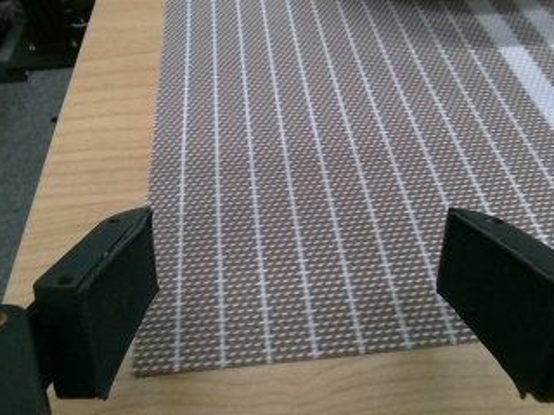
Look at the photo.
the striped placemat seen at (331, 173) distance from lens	14 cm
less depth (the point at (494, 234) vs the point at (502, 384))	the point at (494, 234)
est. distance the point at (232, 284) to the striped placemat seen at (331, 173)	5 cm
